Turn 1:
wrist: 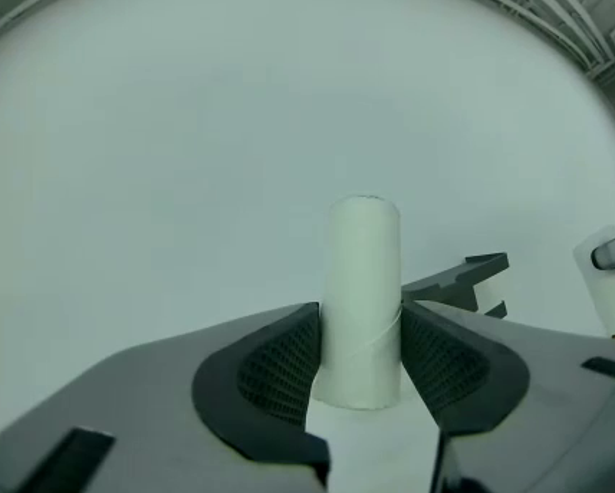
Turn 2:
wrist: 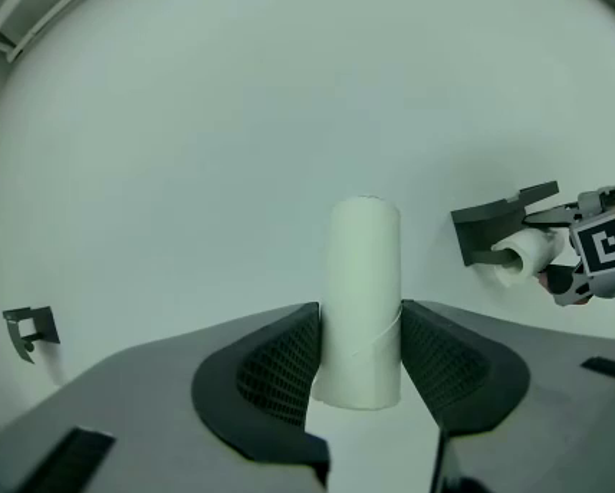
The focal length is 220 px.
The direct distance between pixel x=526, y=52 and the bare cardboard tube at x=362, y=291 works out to 75.6 centimetres.
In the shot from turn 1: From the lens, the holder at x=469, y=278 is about 23.8 centimetres away.
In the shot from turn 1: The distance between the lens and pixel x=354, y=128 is 33.7 centimetres.
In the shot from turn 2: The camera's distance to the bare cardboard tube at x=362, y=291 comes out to 10.0 centimetres.
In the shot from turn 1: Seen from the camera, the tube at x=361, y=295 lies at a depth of 11.3 centimetres.
